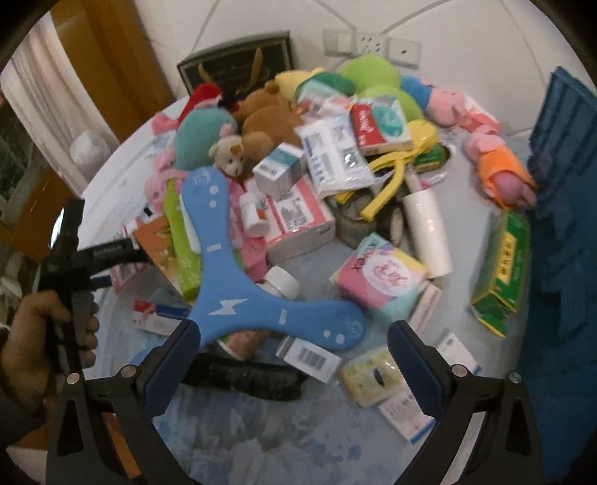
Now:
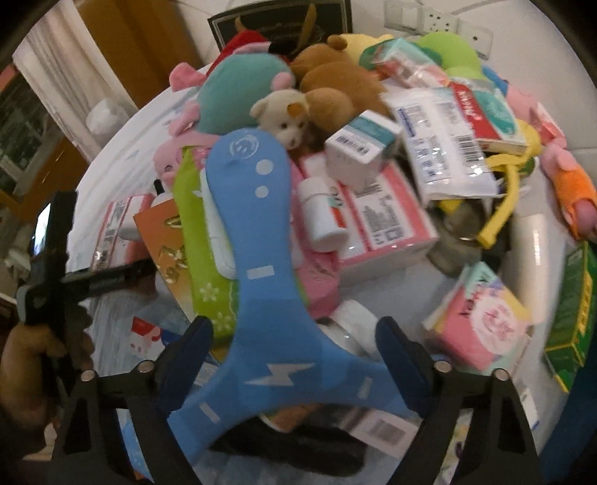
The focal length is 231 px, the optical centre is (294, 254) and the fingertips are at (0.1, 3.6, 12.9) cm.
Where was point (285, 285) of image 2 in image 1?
[227, 254]
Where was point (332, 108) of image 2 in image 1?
[256, 146]
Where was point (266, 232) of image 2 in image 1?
[217, 225]
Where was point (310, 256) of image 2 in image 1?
[248, 240]
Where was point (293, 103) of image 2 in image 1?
[234, 146]
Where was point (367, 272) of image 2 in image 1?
[289, 250]
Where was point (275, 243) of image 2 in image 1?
[221, 231]
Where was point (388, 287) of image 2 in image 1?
[308, 260]
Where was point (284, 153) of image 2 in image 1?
[225, 181]
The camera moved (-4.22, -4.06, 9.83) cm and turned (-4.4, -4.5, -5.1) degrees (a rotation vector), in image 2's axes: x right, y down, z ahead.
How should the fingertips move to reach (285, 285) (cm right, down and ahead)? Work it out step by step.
Same point in image 1: (227, 254)
Lens distortion: small
Without the rotation = (227, 254) rotated by (4.4, 4.5, 5.1) degrees = (247, 231)
Parallax in y = 231 − 285 = -54 px
Pixels from centre = 231 − 254 = -23 px
Depth = (focal length × move down − pixels from centre × move ahead) / parallax = (231 × (-4.06) − (-23) × 9.83) / (-54) = (-937.86 − (-226.09)) / (-54) = -711.77 / (-54) = 13.2 cm
Right of the camera = (x − centre x) × depth / focal length = (285 − 294) × 13.2 / 231 = -0.5 cm
Down from the camera = (y − centre y) × depth / focal length = (285 − 254) × 13.2 / 231 = 1.8 cm
Offset = (right, down, depth) − fingertips = (-0.5, 1.8, 13.2) − (0.1, 3.6, 12.9) = (-0.6, -1.8, 0.3) cm
If I closed now, would that point be between the fingertips? maybe
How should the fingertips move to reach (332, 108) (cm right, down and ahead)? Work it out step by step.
Same point in image 1: (256, 146)
Lens distortion: too large to triangulate
Depth ≈ 15.4 cm
Right of the camera ≈ 3.1 cm
Down from the camera ≈ -11.6 cm
Offset = (right, down, depth) − fingertips = (3.1, -11.6, 15.4) − (0.1, 3.6, 12.9) = (3.0, -15.2, 2.5) cm
If I closed now, would that point be between the fingertips? no
